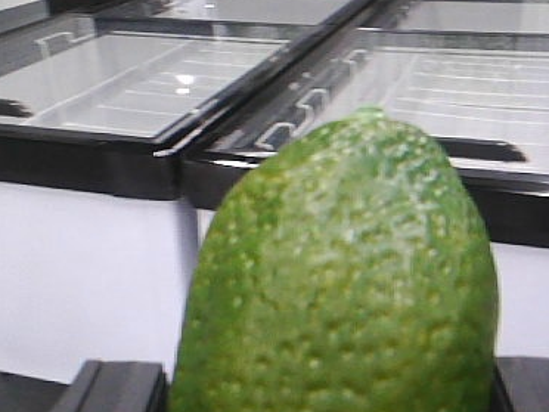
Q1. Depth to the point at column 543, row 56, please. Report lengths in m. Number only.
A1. 1.57

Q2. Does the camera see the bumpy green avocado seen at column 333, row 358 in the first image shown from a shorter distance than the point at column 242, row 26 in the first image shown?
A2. yes

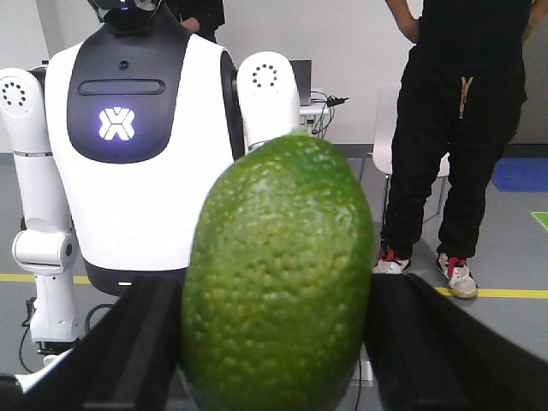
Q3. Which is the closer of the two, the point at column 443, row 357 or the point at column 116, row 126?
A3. point at column 443, row 357

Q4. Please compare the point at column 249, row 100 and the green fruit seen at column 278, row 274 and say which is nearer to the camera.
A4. green fruit seen at column 278, row 274

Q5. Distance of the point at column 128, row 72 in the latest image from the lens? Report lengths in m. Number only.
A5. 0.65

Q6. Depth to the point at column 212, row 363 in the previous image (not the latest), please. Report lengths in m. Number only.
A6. 0.11

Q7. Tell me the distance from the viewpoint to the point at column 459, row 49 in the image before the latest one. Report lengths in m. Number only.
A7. 1.65

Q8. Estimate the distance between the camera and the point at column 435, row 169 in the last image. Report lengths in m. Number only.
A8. 1.80

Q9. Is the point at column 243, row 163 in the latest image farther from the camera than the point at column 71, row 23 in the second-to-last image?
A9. no

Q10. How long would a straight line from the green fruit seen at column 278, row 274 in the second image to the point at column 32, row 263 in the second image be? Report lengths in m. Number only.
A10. 0.88

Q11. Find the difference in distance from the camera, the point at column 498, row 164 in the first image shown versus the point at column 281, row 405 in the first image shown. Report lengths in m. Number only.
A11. 0.91

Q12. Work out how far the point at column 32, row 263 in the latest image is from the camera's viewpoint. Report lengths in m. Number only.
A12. 0.83

